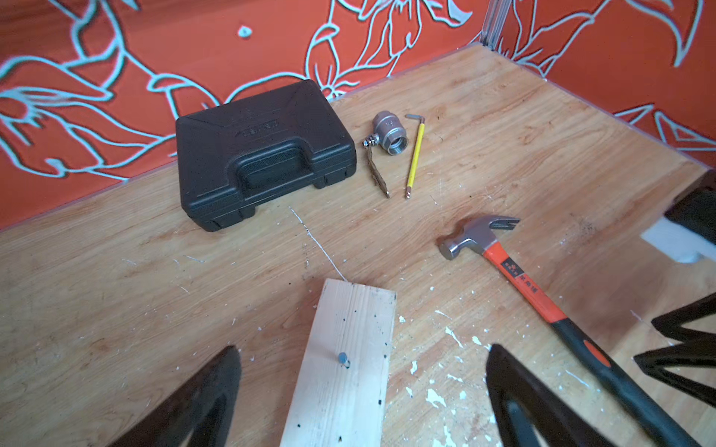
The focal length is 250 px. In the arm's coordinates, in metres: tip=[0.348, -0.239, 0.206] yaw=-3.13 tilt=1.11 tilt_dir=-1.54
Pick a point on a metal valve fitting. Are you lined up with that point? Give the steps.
Metal valve fitting: pixel (389, 135)
Where the gripper would land if it went straight down: (369, 389)
Offset right in the picture ≈ 0.037 m
Offset up in the picture ≈ 0.310 m
Picture right, in the arm's axes = (cos(yaw), sin(yaw)) = (cos(-3.13), sin(-3.13)) = (-1.000, -0.012)
Picture up, in the arm's axes = (-sin(yaw), cos(yaw)) = (0.012, -1.000)
Move = offset right × picture right + offset up × picture up = 0.037 × (-1.000, -0.012) + 0.310 × (0.012, -1.000) = (-0.033, -0.310) m
New position = tip + move = (0.348, -0.239) + (-0.033, -0.310) = (0.315, -0.549) m
Distance to move = √((-0.033)² + (-0.310)²) = 0.312 m
Lined up (within 0.02 m)? 0.312 ≥ 0.02, so no
